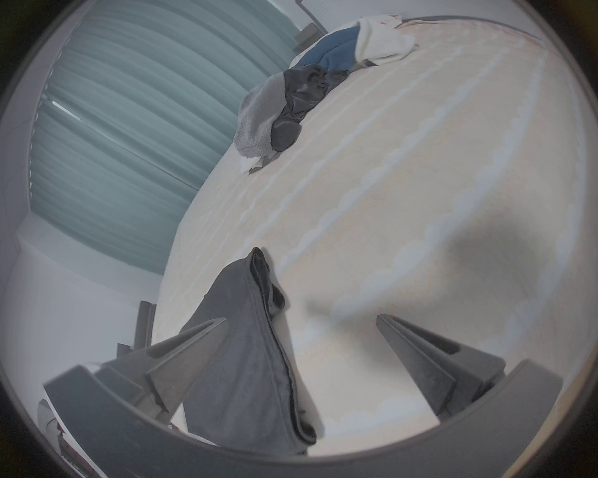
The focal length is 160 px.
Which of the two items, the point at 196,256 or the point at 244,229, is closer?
the point at 244,229

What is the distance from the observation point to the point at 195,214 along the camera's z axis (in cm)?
76.2

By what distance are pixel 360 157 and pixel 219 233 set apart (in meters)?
0.324

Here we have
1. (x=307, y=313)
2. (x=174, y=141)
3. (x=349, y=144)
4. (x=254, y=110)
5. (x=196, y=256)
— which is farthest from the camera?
(x=174, y=141)

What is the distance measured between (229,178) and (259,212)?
13.96 inches

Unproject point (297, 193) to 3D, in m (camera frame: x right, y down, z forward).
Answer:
(-0.001, -0.060, 0.204)

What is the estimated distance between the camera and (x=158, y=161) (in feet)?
3.562

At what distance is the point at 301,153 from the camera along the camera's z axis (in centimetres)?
24.2

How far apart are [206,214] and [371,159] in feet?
1.849

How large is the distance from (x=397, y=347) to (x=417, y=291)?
3.7cm

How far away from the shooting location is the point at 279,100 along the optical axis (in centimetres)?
26.8

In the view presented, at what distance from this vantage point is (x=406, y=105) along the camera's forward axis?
0.135 meters

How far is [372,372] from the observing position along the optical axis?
79 millimetres

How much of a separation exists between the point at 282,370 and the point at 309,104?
456mm

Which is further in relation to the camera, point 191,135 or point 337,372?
point 191,135

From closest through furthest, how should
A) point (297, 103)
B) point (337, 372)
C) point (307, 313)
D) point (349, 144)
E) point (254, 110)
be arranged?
point (337, 372) → point (307, 313) → point (349, 144) → point (254, 110) → point (297, 103)

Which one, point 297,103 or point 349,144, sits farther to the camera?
point 297,103

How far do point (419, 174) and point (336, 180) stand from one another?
0.083 m

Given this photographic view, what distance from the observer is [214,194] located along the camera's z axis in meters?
0.582

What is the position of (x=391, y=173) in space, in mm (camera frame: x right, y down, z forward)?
(82, -58, 124)

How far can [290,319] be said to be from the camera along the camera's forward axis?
137 mm

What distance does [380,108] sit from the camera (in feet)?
0.531

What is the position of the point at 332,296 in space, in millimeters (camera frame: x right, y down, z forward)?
(26, 44, 120)
